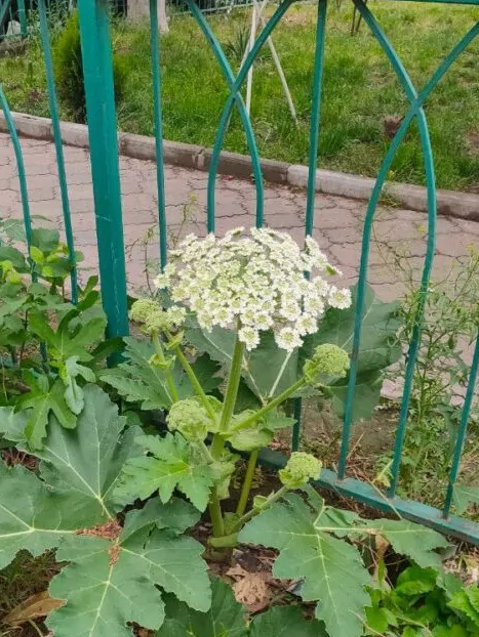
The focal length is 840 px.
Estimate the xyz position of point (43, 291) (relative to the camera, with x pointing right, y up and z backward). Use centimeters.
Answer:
(-61, 8, -264)

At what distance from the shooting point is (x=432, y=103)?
7182mm

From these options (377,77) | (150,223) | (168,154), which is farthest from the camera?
(377,77)

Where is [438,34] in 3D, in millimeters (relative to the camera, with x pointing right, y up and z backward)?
(2215, 3149, -9859)

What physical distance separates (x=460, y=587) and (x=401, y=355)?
24.6 inches

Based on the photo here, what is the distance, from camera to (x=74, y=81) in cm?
689

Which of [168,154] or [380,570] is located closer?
[380,570]

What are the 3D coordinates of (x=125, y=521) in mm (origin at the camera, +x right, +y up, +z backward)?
(-282, -504, -2038)

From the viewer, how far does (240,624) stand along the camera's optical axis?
6.38 feet

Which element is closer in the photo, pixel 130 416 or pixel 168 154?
pixel 130 416

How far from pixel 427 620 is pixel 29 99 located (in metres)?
6.57

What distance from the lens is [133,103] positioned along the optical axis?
712 centimetres

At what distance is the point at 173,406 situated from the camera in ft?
6.69

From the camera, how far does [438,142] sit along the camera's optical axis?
242 inches

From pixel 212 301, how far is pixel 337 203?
3.82 meters

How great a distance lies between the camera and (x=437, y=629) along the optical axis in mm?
2068

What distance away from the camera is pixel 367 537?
2.23 metres

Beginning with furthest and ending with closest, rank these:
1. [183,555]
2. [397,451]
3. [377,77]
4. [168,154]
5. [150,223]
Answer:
[377,77] > [168,154] > [150,223] > [397,451] > [183,555]

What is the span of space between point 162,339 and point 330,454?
0.65 m

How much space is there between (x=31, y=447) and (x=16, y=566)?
380 mm

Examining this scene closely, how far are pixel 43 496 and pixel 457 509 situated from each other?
1.10 m

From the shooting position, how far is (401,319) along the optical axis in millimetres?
2292
